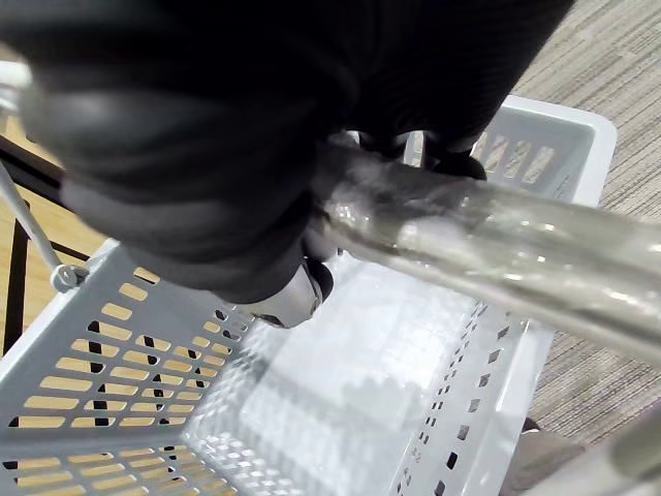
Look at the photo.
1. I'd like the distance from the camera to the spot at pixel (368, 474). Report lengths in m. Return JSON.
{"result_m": 0.288}
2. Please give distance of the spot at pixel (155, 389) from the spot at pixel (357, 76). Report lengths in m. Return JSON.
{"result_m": 0.327}
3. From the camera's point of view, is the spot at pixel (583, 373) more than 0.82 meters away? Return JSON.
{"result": false}
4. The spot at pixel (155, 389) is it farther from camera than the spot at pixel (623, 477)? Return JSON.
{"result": true}
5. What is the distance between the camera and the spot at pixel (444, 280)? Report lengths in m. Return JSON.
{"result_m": 0.068}
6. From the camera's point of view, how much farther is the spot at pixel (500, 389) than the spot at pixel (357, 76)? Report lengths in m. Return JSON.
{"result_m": 0.077}
